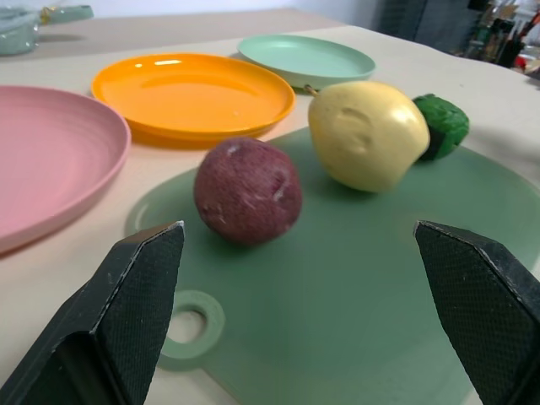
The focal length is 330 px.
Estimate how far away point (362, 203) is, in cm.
23.5
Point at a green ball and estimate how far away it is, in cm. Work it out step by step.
Position in the image: (447, 120)
Opposite edges: (440, 98), (445, 155)
Size in pixels = √((445 - 440)² + (155 - 98)²) = 57 px
Real size ≈ 4.9 cm
Distance = focal length × real size / size in pixels = 330 × 4.9 / 57 = 28.4 cm
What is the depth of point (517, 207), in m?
0.259
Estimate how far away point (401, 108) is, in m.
0.216
